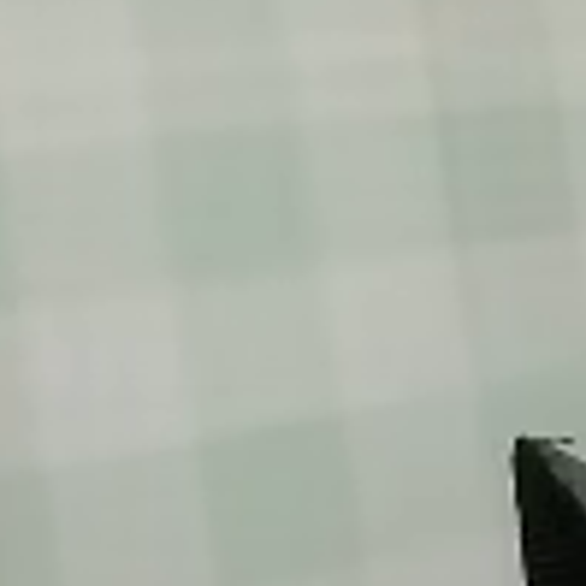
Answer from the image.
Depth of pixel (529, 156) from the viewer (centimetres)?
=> 38.6 centimetres
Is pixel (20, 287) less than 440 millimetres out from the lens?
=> yep
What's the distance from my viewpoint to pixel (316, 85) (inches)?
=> 14.5 inches
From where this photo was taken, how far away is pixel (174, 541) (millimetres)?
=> 347 millimetres
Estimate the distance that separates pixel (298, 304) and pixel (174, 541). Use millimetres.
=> 67 millimetres
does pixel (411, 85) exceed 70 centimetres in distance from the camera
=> nope
